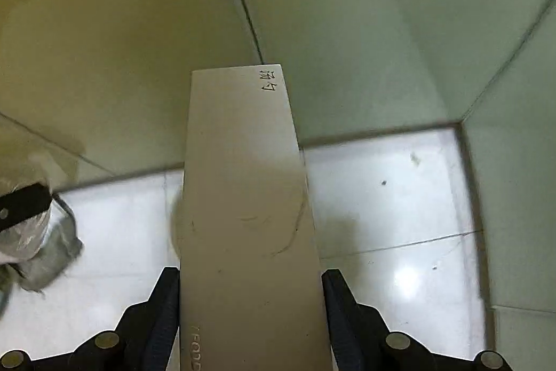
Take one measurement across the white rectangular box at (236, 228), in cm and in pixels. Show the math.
Real span ≈ 4.6 cm
Endpoints: (178, 232), (313, 225)
Apparent span = √((313 − 178)² + (232 − 225)²) = 135 px
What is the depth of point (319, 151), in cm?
58.8
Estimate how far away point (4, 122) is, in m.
0.326
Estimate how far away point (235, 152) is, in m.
0.125
